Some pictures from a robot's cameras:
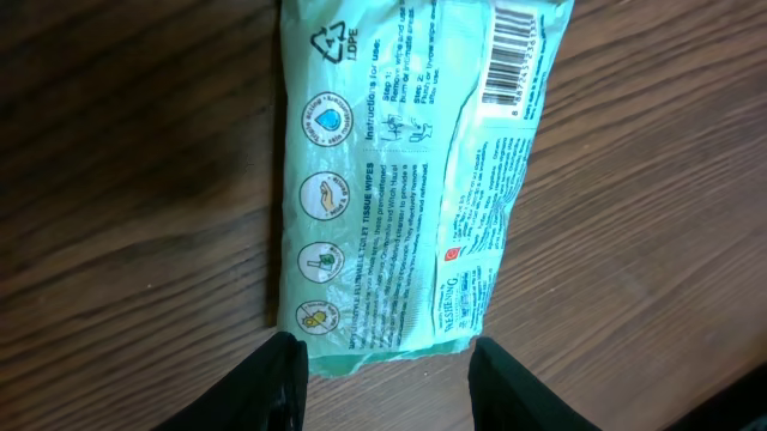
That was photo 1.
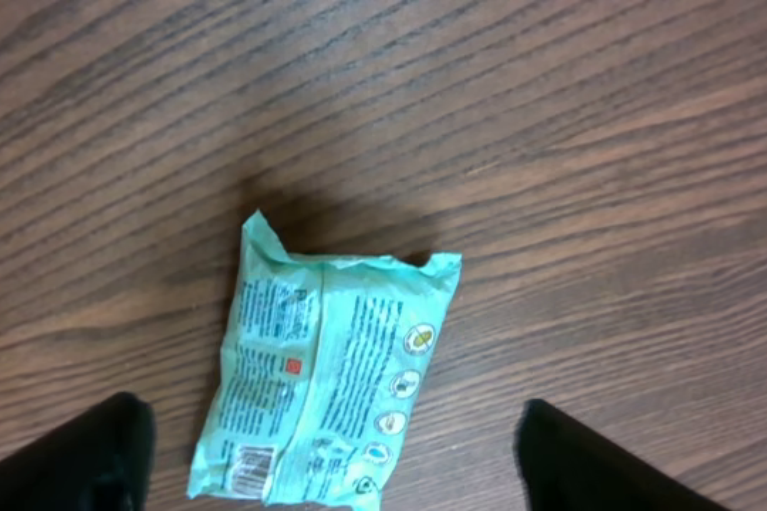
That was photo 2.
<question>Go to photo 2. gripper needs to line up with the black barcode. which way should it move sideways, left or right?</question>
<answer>Left.</answer>
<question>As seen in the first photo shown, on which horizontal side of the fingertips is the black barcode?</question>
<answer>Right.</answer>
